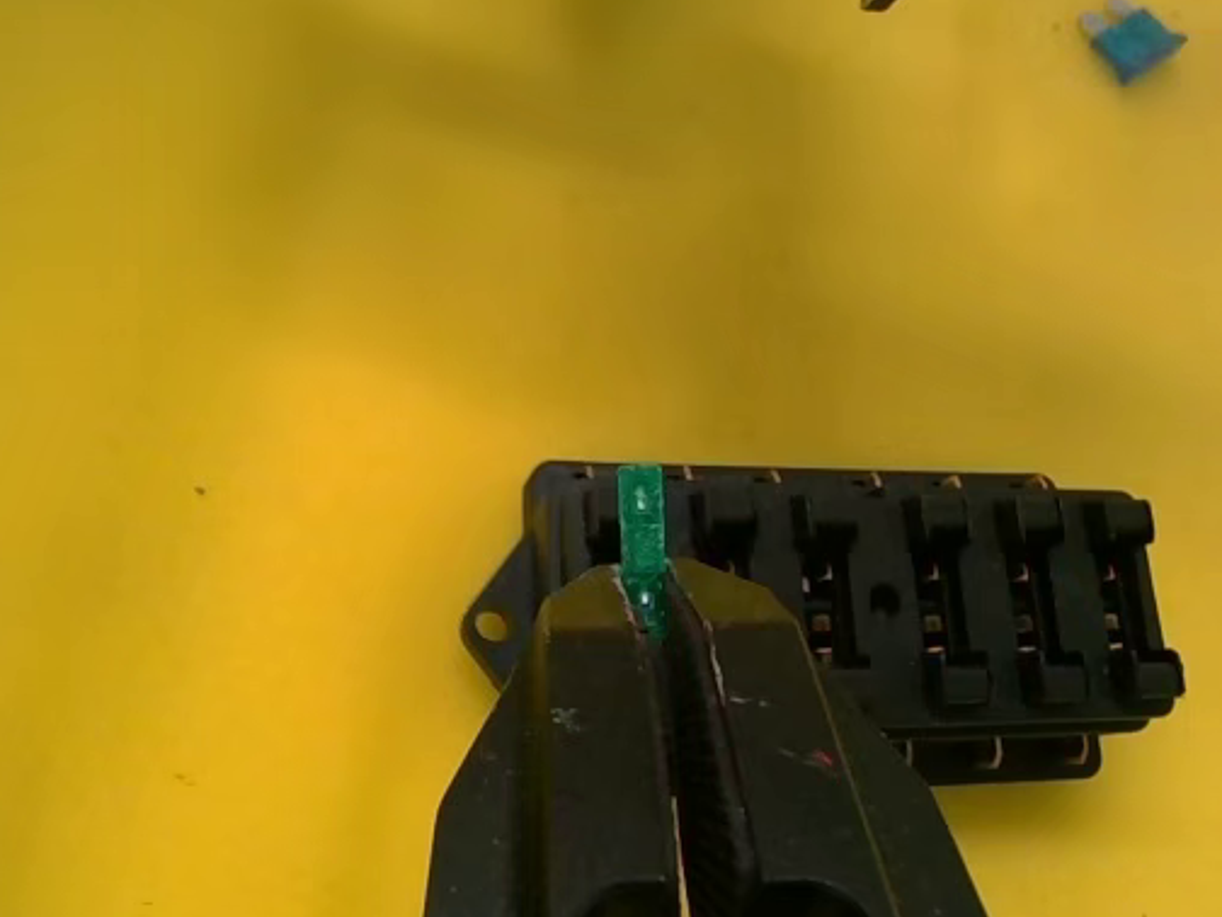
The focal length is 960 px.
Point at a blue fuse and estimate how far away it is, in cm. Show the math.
Position in the image: (1133, 37)
Endpoints: (1108, 6), (1157, 66)
Apparent size = √((1157 − 1108)² + (66 − 6)²) = 77 px
Physical size ≈ 1.7 cm
Depth = focal length × physical size ÷ apparent size = 960 × 1.7 ÷ 77 = 21.2 cm
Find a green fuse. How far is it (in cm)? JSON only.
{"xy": [636, 517], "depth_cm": 9.9}
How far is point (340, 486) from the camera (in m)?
0.144
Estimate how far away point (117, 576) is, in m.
0.135
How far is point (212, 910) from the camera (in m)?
0.125
